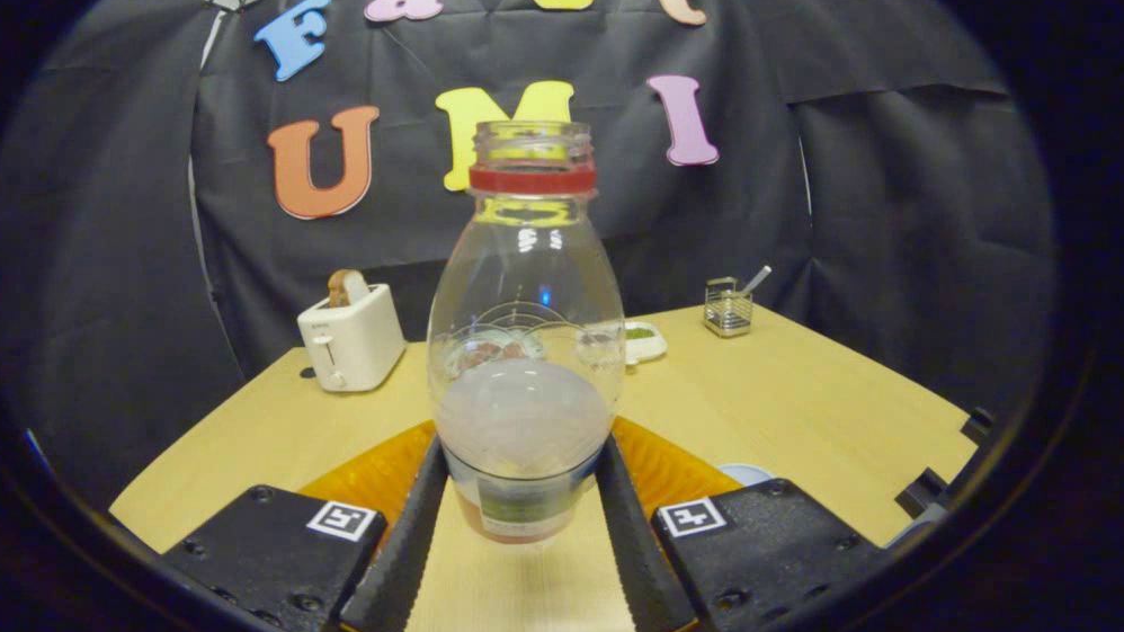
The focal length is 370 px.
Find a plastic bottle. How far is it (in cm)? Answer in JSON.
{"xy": [524, 329], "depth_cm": 8.9}
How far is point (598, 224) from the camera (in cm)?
92.2
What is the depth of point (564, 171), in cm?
8.5
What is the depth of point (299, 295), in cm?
84.7
